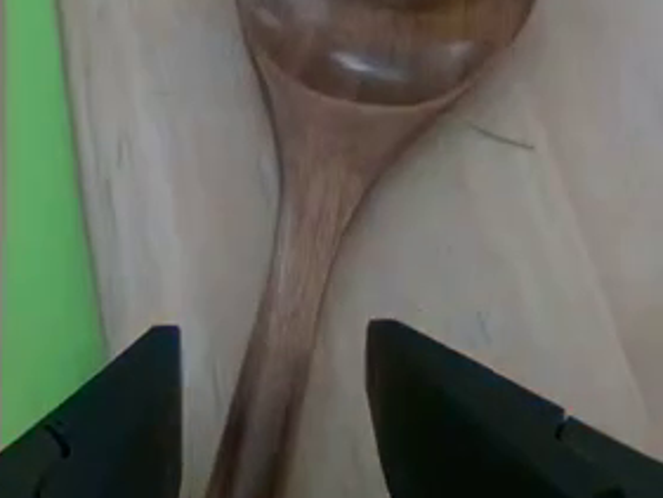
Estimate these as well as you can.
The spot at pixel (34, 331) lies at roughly 12 centimetres from the camera.
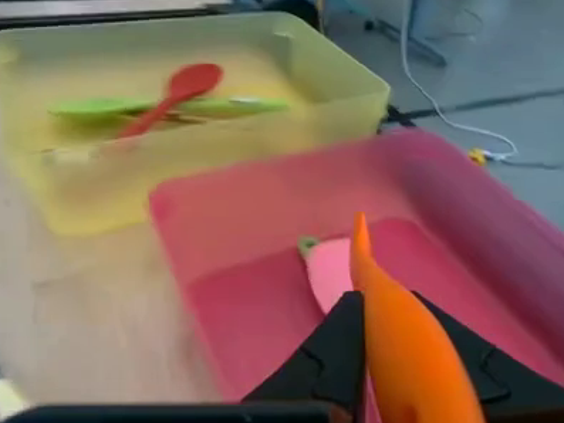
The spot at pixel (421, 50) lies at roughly 274 centimetres from the camera.
